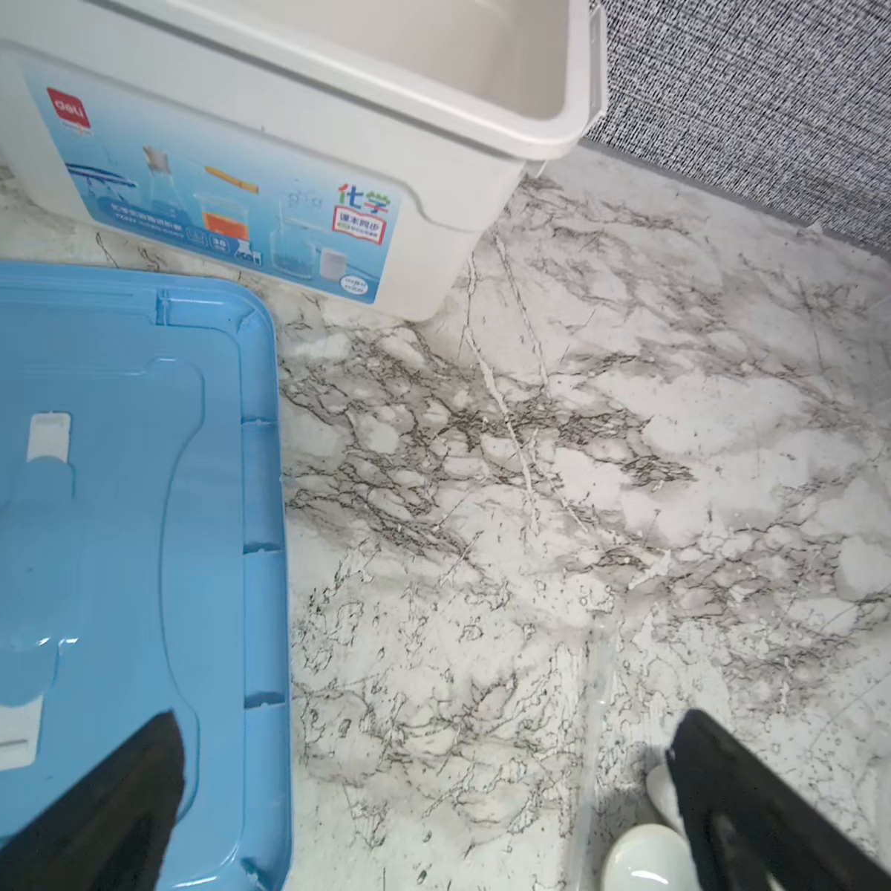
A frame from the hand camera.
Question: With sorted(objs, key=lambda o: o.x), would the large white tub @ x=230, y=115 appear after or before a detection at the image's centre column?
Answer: Before

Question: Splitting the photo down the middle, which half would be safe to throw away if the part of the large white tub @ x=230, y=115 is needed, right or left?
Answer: Right

